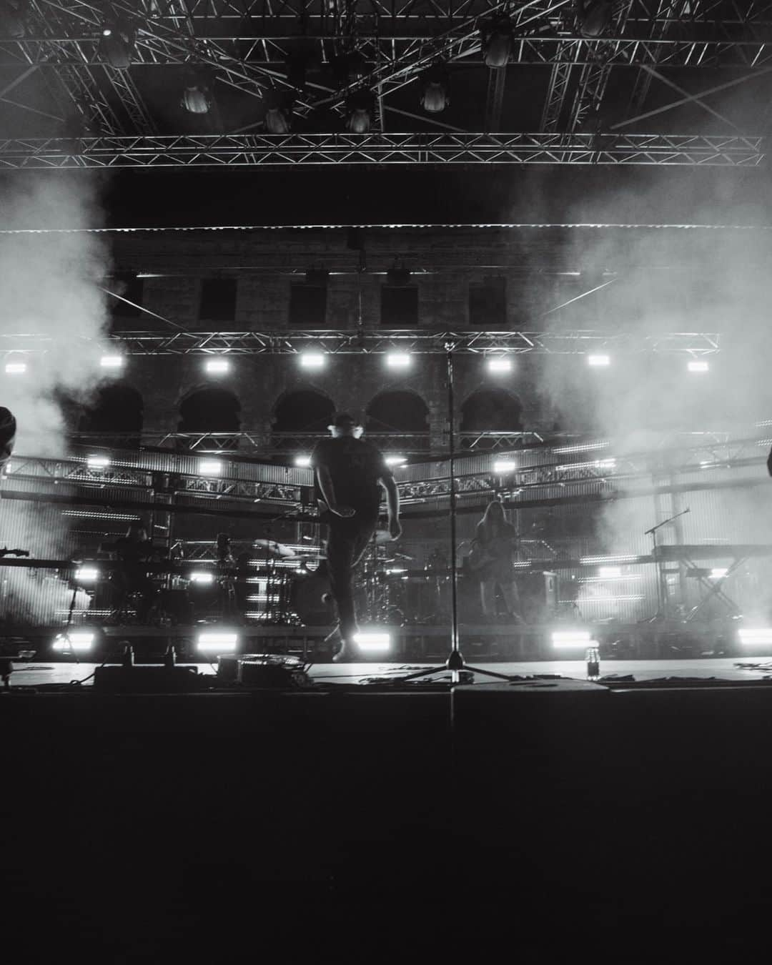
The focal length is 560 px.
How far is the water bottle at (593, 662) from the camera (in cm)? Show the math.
Edges: (592, 647), (593, 680)
Actual span ≈ 19.3 cm
Span in the image = √((593 - 592)² + (680 - 647)²) = 33 px
Depth = focal length × actual span / span in the image = 560 × 19.3 / 33 = 327.5 cm
